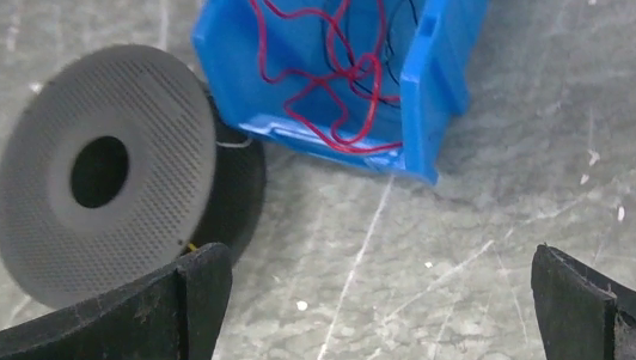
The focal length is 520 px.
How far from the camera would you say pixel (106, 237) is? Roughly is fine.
39 centimeters
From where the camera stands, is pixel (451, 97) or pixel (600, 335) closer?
pixel (600, 335)
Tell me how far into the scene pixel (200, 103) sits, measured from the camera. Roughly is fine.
38 centimeters
